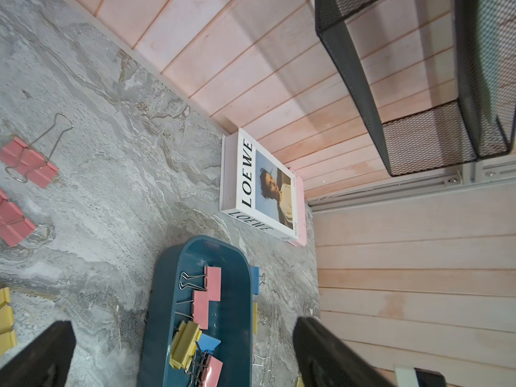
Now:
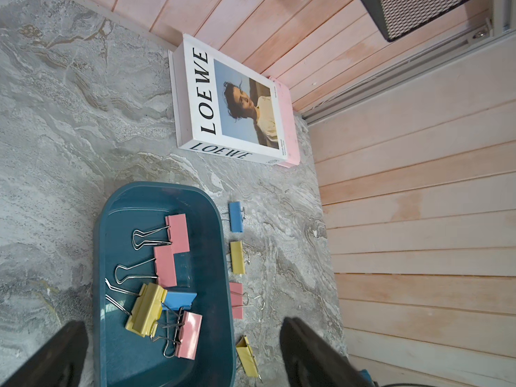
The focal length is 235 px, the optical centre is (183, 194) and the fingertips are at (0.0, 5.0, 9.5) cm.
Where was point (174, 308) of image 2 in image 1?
[202, 350]
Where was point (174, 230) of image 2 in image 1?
[210, 279]
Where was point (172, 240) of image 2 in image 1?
[207, 288]
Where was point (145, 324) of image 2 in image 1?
[184, 357]
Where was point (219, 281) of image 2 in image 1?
[242, 334]
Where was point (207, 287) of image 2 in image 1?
[229, 337]
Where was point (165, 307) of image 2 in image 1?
[197, 346]
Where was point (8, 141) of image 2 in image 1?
[115, 181]
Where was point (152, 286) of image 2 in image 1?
[193, 325]
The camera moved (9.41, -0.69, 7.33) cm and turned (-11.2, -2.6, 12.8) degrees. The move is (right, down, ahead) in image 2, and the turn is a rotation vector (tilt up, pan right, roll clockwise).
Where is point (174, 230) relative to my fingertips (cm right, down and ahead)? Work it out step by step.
Same point in image 1: (210, 279)
Lens distortion: small
Without the rotation = (210, 279) rotated by (11.2, 2.6, -12.8) degrees = (232, 222)
Parallax in x = 232 - 174 = 58 px
Pixels from centre = 232 - 183 = 49 px
Depth = (focal length · move right - pixels from centre · move ahead) / parallax = (235 · 9.41 - 49 · 7.33) / 58 = (2211.35 - 359.17) / 58 = 1852.18 / 58 = 31.9 cm
Right of the camera ≈ -1.2 cm
Down from the camera ≈ 4.6 cm
From the fingertips = (right, down, depth) - fingertips = (-1.2, 4.6, 31.9) - (0.0, 5.0, 9.5) = (-1.2, -0.4, 22.4) cm
Would the fingertips close on that exact spot? no
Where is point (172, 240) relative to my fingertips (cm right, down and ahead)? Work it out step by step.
Same point in image 1: (207, 288)
Lens distortion: small
Without the rotation = (207, 288) rotated by (11.2, 2.6, -12.8) degrees = (231, 231)
Parallax in x = 231 - 172 = 59 px
Pixels from centre = 231 - 183 = 48 px
Depth = (focal length · move right - pixels from centre · move ahead) / parallax = (235 · 9.41 - 48 · 7.33) / 59 = (2211.35 - 351.84) / 59 = 1859.51 / 59 = 31.5 cm
Right of the camera ≈ -1.5 cm
Down from the camera ≈ 5.8 cm
From the fingertips = (right, down, depth) - fingertips = (-1.5, 5.8, 31.5) - (0.0, 5.0, 9.5) = (-1.5, 0.8, 22.0) cm
Would the fingertips close on that exact spot? no
